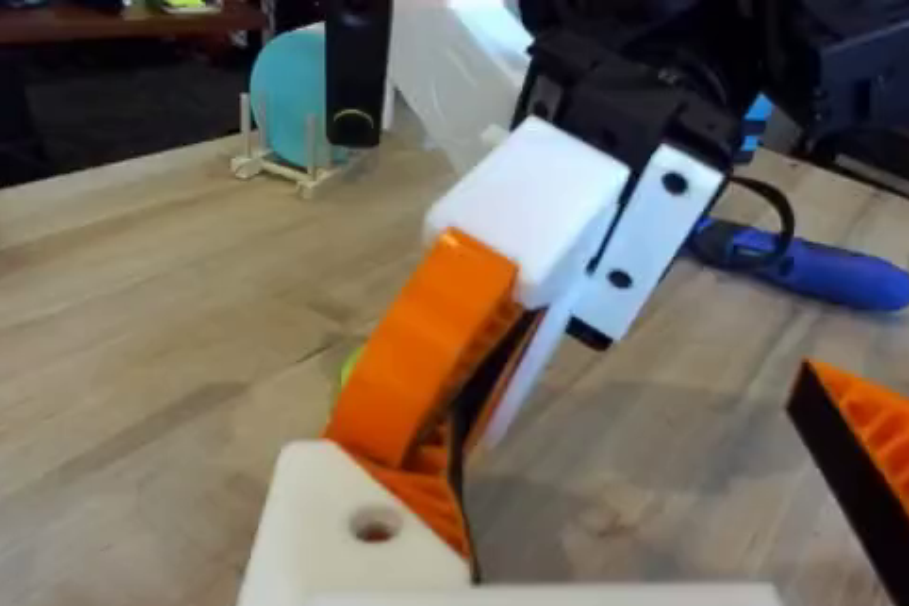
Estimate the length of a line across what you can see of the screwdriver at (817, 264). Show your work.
Real size ~ 4.6 cm
Endpoints: (810, 297), (823, 244)
Size in pixels = sqrt((823 - 810)**2 + (297 - 244)**2) = 55 px
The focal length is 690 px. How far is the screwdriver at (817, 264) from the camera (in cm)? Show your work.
Depth = focal length * real size / size in pixels = 690 * 4.6 / 55 = 57.7 cm
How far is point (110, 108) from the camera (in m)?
2.849
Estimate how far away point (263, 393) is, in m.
0.404
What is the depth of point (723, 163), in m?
0.178
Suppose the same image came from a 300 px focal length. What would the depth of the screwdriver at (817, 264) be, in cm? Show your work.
Depth = focal length * real size / size in pixels = 300 * 4.6 / 55 = 25.1 cm
